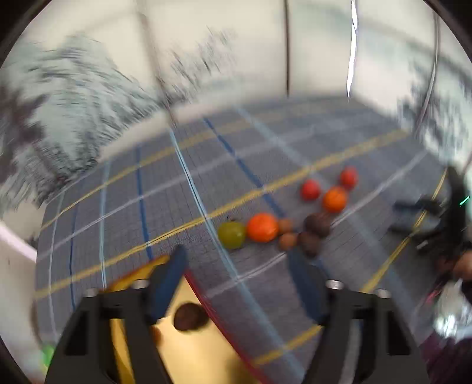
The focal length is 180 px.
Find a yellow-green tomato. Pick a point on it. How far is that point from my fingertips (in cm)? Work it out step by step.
Where the fingertips would meet: at (236, 247), depth ≈ 13.1 cm
Yellow-green tomato: at (232, 232), depth ≈ 22.2 cm
Forward = object depth - fingertip depth = 22.2 - 13.1 = 9.1 cm
Right of the fingertips ≈ -0.6 cm
Down from the fingertips ≈ 0.5 cm
Distance = √(forward² + right² + down²) = √(9.1² + (-0.6)² + 0.5²) = 9.1 cm
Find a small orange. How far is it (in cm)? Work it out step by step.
Position in the image: (262, 226)
Edge pixels: (246, 227), (278, 227)
Size in pixels = 278 - 246 = 32 px
Physical size ≈ 4.0 cm
Depth = focal length · physical size / size in pixels = 180 · 4.0 / 32 = 22.5 cm
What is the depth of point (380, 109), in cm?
49.8
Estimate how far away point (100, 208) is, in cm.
31.3
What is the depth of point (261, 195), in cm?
28.8
